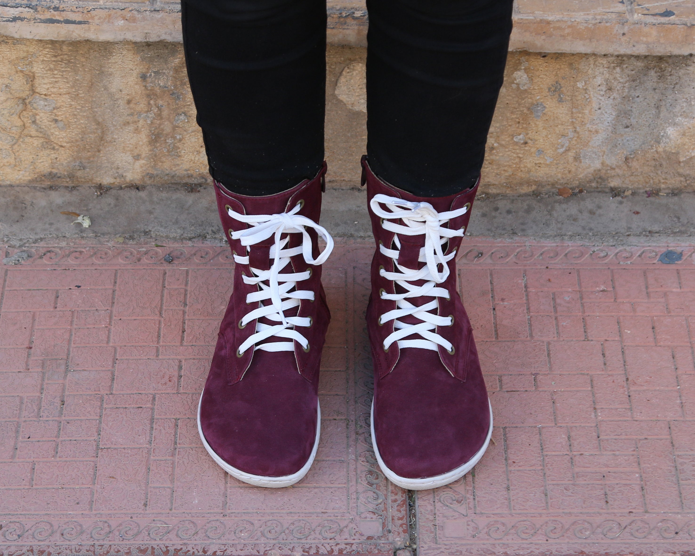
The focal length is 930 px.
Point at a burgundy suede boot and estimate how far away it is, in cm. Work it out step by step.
Pixel: (423, 341)
Endpoints: (409, 194), (434, 486)
Span in pixels = √((434 − 409)² + (486 − 194)²) = 293 px
Physical span ≈ 26.0 cm
Distance from the camera = focal length × physical span / span in pixels = 930 × 26.0 / 293 = 82.5 cm
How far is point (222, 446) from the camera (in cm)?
81.8
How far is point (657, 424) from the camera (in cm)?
87.2
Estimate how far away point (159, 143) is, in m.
0.993
